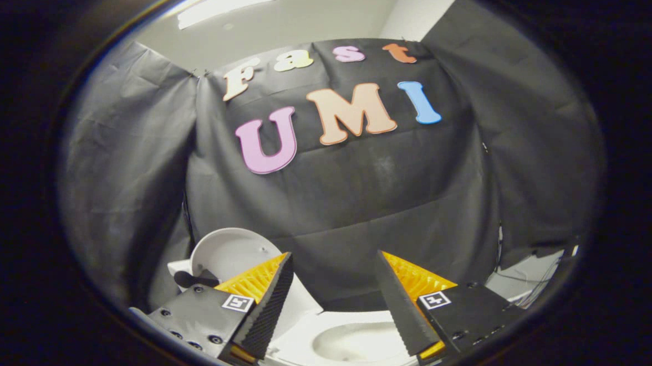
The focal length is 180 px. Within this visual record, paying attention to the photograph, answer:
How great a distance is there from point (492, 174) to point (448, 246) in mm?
492

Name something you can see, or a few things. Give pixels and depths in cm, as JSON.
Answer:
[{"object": "black cloth wall", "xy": [337, 200], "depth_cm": 70.5}, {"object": "toilet lid", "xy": [229, 252], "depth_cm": 38.6}]

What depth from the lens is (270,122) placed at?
2.508 ft

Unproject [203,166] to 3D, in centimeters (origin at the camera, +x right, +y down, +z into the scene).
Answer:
(-63.1, -9.5, 77.6)

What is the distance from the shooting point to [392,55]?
739mm

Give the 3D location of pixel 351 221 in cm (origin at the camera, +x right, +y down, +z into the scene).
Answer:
(9.7, 17.1, 68.8)

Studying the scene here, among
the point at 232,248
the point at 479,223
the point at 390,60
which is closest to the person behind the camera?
the point at 232,248

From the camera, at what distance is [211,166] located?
2.567 feet

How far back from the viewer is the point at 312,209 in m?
0.710

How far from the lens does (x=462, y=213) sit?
634 mm

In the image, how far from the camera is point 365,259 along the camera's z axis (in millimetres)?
651

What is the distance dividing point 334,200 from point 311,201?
92 mm

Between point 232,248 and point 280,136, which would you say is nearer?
point 232,248

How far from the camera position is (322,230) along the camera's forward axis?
69.0 cm

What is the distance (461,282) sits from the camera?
1.844 ft

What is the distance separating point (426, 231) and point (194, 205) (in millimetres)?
1060

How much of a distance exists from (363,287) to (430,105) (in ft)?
3.257

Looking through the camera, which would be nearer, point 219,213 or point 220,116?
point 219,213
